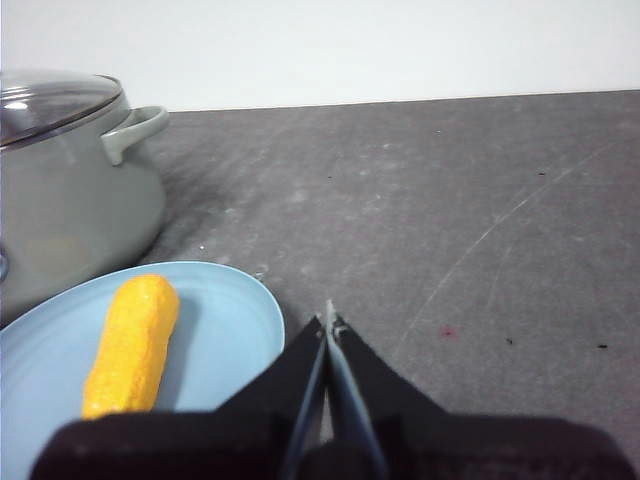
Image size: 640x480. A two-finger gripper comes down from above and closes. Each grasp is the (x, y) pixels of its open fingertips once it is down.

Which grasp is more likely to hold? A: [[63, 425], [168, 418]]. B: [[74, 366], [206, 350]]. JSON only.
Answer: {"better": "B", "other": "off_balance"}

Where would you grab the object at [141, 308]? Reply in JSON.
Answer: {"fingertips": [[91, 354], [192, 349]]}

